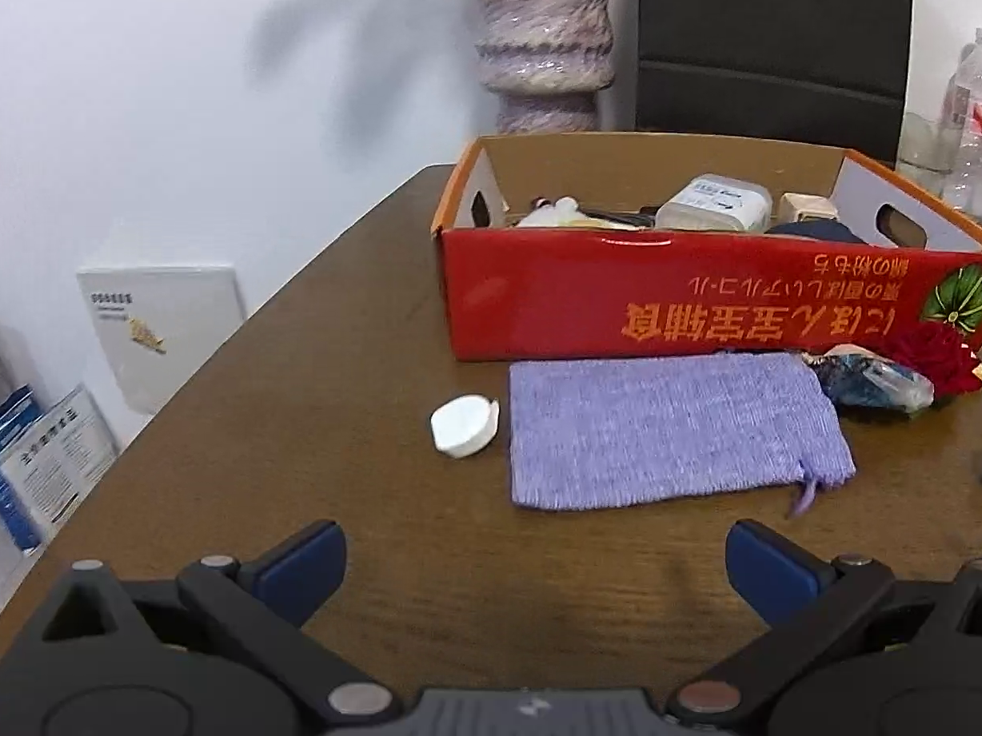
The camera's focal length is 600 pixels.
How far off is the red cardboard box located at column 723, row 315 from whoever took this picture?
28.9cm
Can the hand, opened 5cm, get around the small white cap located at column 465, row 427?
yep
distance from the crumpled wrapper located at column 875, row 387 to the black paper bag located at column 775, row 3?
39.1cm
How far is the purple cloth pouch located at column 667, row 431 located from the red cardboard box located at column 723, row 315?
7.6cm
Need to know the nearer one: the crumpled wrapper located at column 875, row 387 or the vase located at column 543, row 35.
the crumpled wrapper
